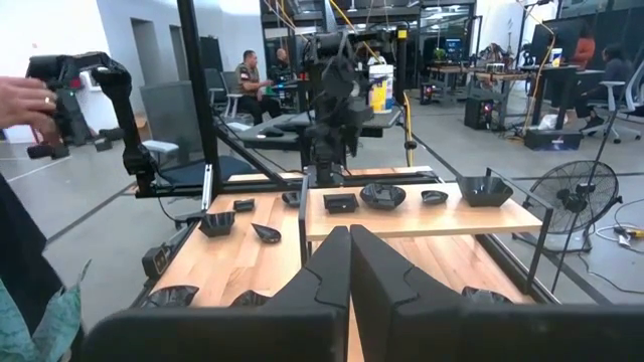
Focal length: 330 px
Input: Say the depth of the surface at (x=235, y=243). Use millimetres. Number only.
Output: 789
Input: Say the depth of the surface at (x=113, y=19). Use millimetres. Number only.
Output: 4663
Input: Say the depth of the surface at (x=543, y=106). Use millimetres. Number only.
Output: 4210
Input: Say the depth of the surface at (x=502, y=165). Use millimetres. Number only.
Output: 3391
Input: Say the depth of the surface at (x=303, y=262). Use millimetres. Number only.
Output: 545
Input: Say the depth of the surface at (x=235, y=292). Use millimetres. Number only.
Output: 630
